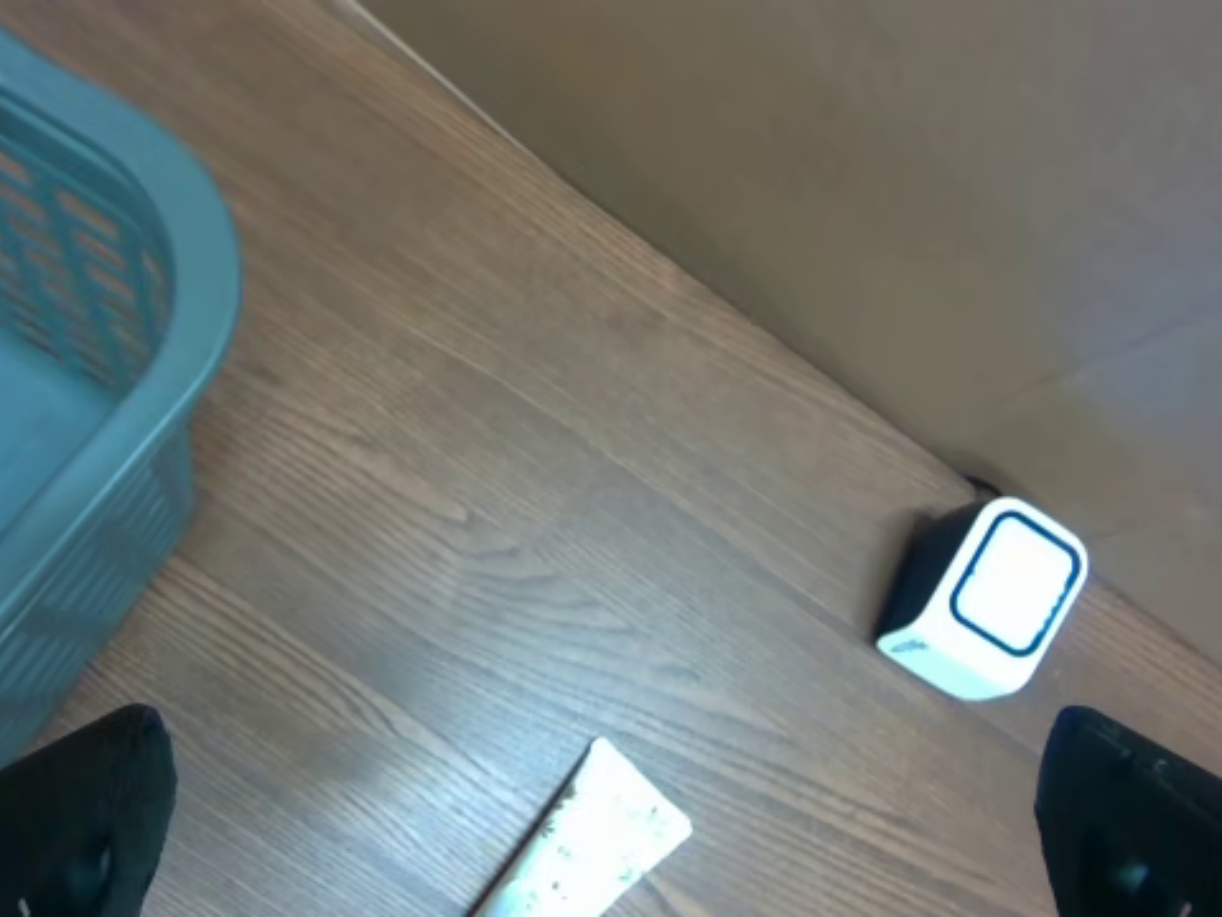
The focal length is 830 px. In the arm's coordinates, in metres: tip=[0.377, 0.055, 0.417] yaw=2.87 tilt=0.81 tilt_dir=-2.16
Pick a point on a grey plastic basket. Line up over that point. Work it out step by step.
Grey plastic basket: pixel (8, 243)
Going straight down, the gripper lands at: (358, 724)
Error right in the picture ≈ -0.174 m
Error up in the picture ≈ 0.195 m
Picture right, in the arm's axes = (cos(yaw), sin(yaw)) = (cos(2.87), sin(2.87)) = (-0.963, 0.268)
Picture up, in the arm's axes = (-sin(yaw), cos(yaw)) = (-0.268, -0.963)
Move = error right × picture right + error up × picture up = -0.174 × (-0.963, 0.268) + 0.195 × (-0.268, -0.963) = (0.115, -0.234) m
Goal = tip + move = (0.377, 0.055) + (0.115, -0.234) = (0.492, -0.179) m
Distance to move = √(0.115² + (-0.234)²) = 0.261 m
Lined up to begin with (within 0.02 m)? 0.261 ≥ 0.02, so no
